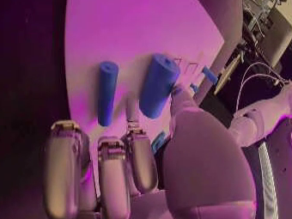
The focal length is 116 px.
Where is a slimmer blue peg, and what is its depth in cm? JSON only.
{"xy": [107, 92], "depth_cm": 8.2}
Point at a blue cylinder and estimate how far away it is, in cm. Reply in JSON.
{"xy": [159, 85], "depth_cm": 12.2}
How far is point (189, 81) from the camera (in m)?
0.236
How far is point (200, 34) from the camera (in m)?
0.158
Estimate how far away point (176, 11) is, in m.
0.097
